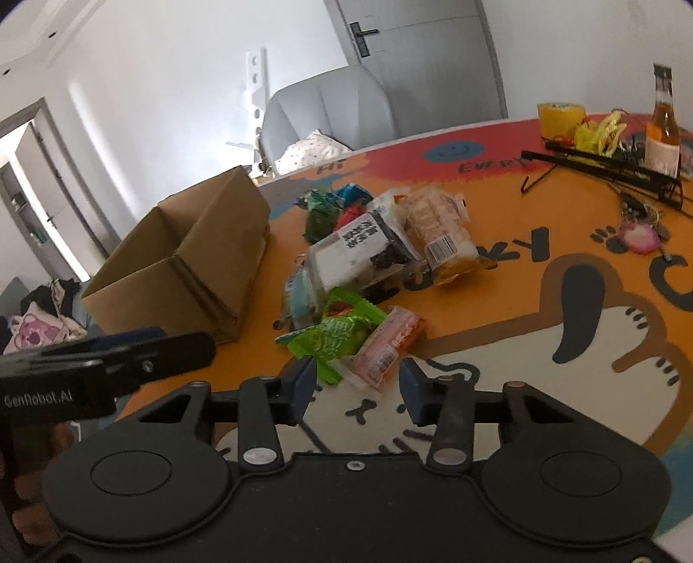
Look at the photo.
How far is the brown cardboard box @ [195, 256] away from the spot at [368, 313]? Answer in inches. approx. 5.5 inches
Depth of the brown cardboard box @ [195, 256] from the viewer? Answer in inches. approx. 9.0 inches
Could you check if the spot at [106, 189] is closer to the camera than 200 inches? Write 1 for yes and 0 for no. 1
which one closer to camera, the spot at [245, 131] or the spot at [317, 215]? the spot at [317, 215]
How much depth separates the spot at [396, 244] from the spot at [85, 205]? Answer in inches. approx. 71.1 inches
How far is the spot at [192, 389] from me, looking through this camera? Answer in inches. approx. 3.3 inches
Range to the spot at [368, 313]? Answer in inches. approx. 8.5 inches
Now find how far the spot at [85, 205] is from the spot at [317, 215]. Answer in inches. approx. 116.4 inches
